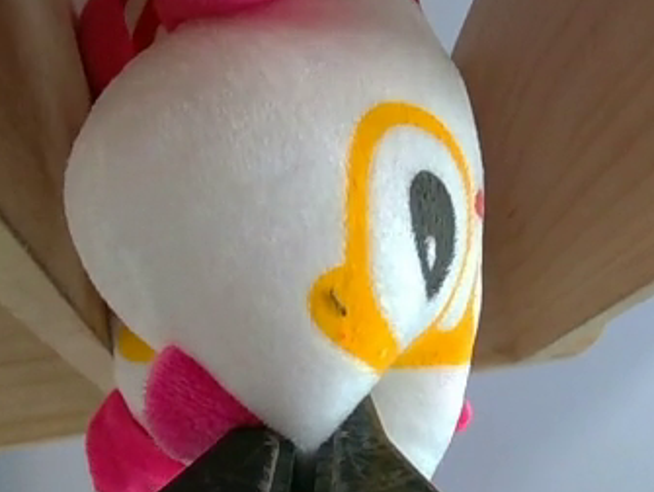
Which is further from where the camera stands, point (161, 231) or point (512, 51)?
point (512, 51)

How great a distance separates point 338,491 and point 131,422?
0.170 metres

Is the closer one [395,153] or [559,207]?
[395,153]

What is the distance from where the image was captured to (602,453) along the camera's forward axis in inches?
33.61

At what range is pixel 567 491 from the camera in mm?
843

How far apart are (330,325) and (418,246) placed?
0.018 metres

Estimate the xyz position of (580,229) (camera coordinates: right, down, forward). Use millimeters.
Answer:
(115, -7, 343)

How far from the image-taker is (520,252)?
411 millimetres

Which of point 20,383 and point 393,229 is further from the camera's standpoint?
point 20,383

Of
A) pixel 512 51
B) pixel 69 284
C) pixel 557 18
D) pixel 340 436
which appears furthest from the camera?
pixel 512 51

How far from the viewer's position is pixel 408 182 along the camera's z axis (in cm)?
11.5

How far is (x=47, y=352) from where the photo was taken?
40.4cm

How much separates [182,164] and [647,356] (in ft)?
2.886

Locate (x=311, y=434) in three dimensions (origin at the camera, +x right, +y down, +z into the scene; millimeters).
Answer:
(-2, 26, 104)

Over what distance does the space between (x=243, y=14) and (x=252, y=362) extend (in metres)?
0.052

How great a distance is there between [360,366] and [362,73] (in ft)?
0.142

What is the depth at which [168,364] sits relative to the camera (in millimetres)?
113

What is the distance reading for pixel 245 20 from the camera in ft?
0.380

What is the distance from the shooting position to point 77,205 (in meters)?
0.117

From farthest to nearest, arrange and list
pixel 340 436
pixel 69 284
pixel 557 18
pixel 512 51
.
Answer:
1. pixel 512 51
2. pixel 557 18
3. pixel 69 284
4. pixel 340 436

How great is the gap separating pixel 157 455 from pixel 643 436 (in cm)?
76.7

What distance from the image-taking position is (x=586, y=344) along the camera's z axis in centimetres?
41.6

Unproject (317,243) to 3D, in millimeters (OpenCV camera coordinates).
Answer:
(-1, 0, 109)
